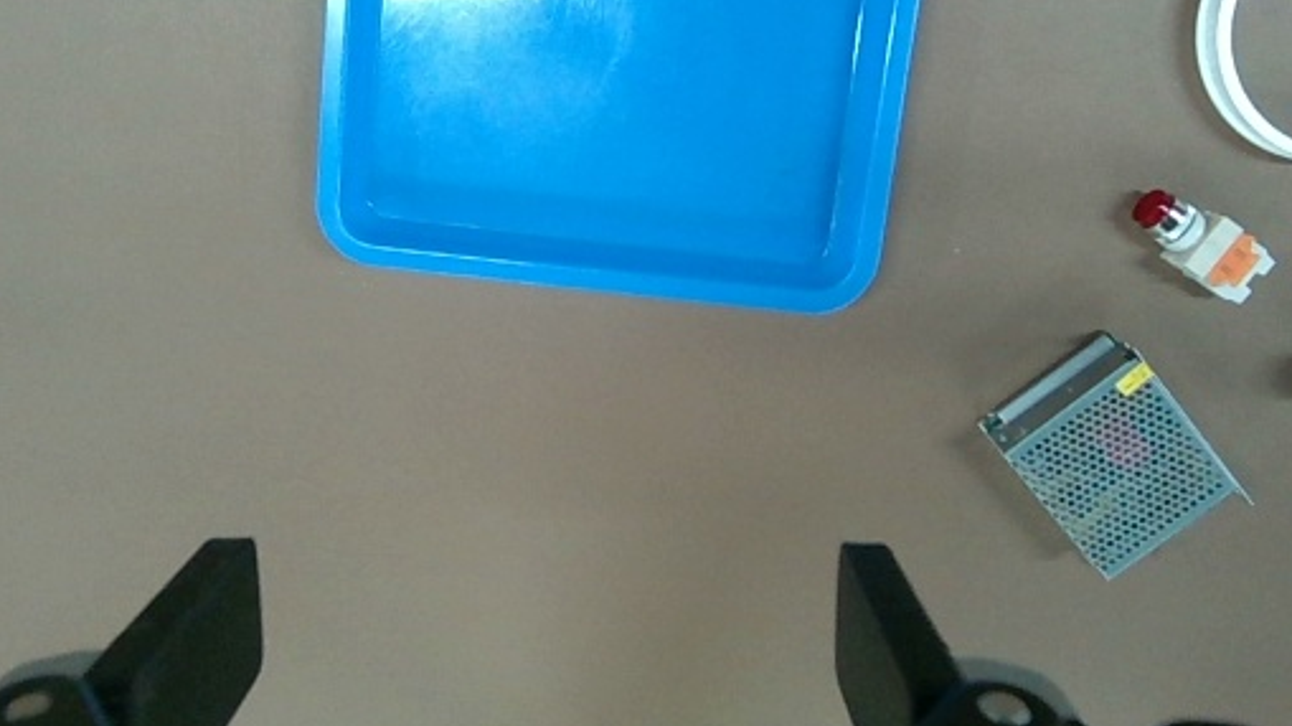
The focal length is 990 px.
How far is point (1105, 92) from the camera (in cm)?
58.8
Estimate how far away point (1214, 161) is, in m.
0.593
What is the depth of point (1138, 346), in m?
0.615
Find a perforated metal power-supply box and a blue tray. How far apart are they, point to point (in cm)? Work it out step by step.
Perforated metal power-supply box: at (1100, 442), depth ~ 58.9 cm
Blue tray: at (620, 39), depth ~ 58.8 cm
Offset in the image plane ~ 37.7 cm
Depth offset = 58.9 - 58.8 = 0.1 cm
Total distance = sqrt(offset in the image plane**2 + depth offset**2) = sqrt(37.7**2 + 0.1**2) = 37.7 cm
